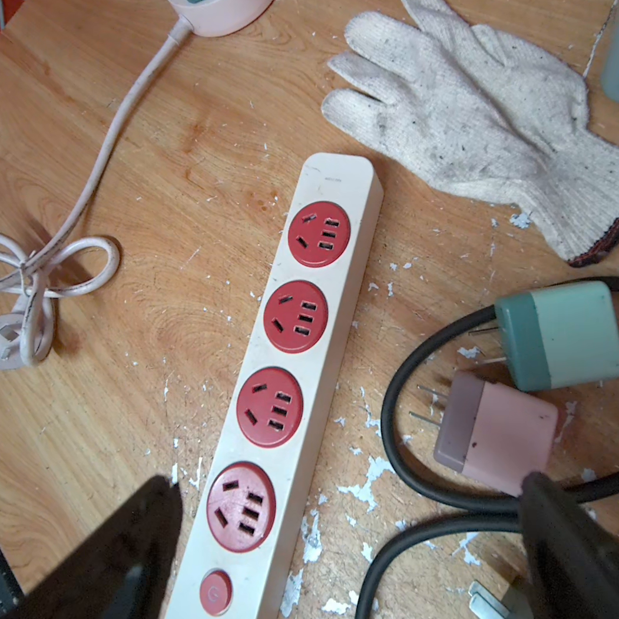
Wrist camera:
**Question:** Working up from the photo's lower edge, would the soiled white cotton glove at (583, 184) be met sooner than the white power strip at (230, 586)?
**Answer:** No.

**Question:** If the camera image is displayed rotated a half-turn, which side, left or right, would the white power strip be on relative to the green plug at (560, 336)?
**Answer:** Right.

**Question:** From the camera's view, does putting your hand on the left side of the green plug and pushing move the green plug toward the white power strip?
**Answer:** No.

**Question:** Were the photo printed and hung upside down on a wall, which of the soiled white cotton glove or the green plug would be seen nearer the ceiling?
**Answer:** The green plug.

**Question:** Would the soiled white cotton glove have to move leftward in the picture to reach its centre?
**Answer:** Yes.

